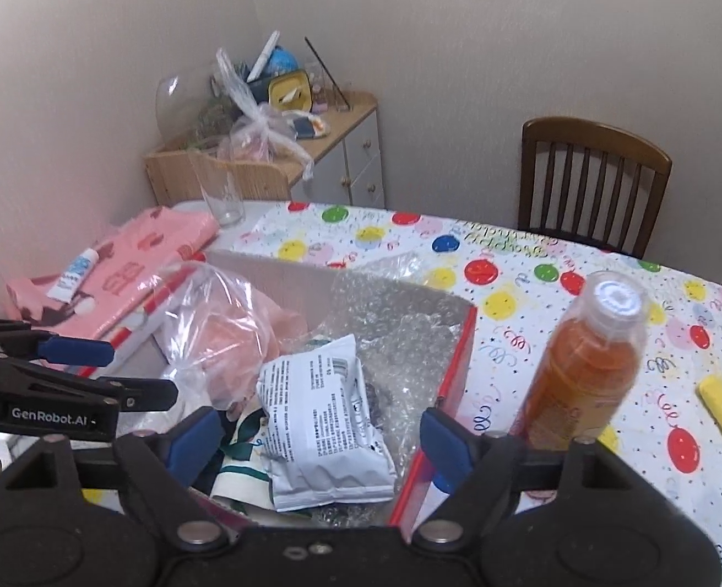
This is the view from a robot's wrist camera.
the point at <410, 162> depth value:
124.8cm
pixel of the grey pouch:
<326, 427>
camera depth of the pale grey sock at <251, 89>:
Not in this picture
